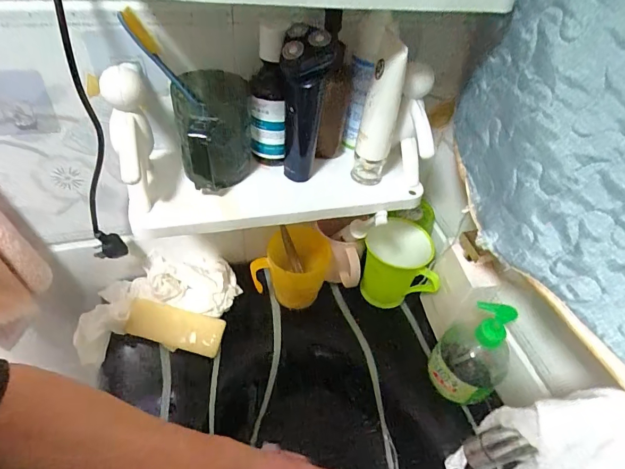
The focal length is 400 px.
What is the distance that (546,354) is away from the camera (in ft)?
1.61

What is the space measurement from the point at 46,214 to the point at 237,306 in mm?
270

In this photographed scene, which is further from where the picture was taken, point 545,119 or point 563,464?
point 545,119

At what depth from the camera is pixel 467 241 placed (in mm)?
512

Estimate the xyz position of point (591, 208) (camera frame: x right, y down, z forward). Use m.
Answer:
(0.223, -0.021, 0.321)

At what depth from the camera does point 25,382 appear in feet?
1.05

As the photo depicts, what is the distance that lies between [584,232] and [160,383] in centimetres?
53.1

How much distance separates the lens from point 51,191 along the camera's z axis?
18.74 inches

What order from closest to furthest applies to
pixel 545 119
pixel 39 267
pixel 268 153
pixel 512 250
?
1. pixel 545 119
2. pixel 512 250
3. pixel 268 153
4. pixel 39 267

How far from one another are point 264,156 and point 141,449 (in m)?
0.31

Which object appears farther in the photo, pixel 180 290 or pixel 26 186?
pixel 180 290

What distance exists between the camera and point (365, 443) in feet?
1.79

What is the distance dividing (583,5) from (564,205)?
5.97 inches

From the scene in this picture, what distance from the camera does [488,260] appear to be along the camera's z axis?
1.621 feet

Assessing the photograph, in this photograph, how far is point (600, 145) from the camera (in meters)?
0.31

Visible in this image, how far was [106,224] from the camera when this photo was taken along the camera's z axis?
1.785 feet

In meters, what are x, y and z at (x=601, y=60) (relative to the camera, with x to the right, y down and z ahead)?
(0.219, -0.131, 0.304)

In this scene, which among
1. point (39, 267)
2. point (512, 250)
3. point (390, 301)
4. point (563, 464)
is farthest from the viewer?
point (390, 301)

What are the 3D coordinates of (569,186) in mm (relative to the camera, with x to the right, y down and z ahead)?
(209, -39, 328)

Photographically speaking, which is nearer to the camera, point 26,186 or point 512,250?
point 512,250

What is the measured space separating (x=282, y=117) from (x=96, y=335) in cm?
36.7

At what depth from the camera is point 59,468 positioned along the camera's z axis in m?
0.32

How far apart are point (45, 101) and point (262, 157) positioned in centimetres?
22.1
